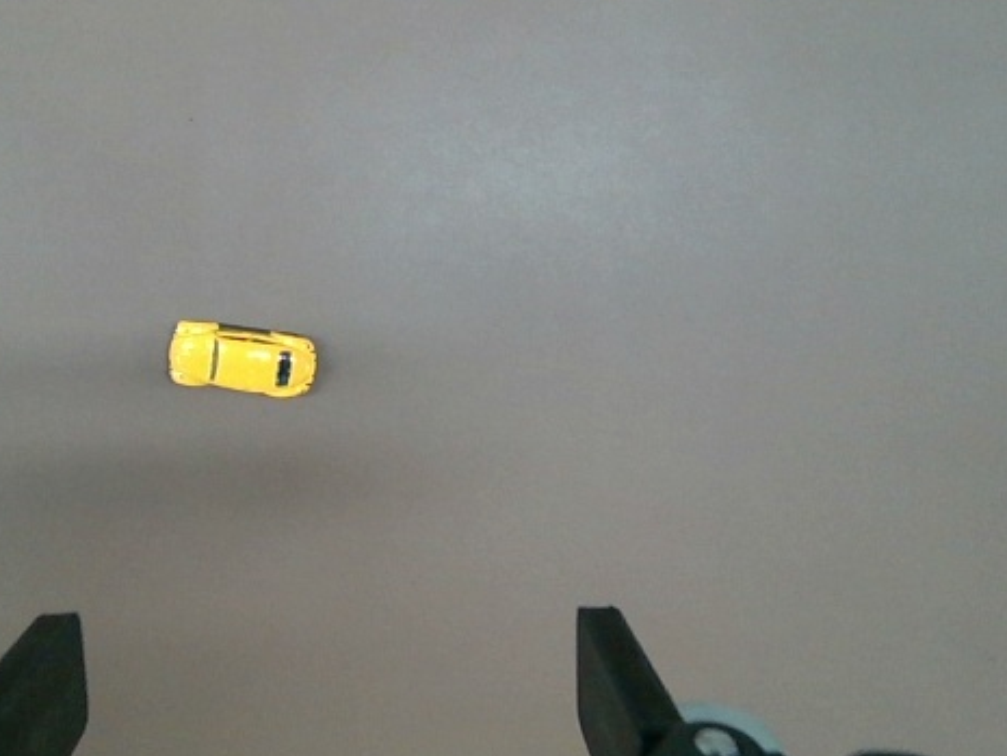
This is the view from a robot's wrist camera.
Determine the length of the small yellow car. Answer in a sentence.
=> Physically, the small yellow car is about 104 mm in length.
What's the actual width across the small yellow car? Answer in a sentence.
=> For the small yellow car, the width is 43 mm.
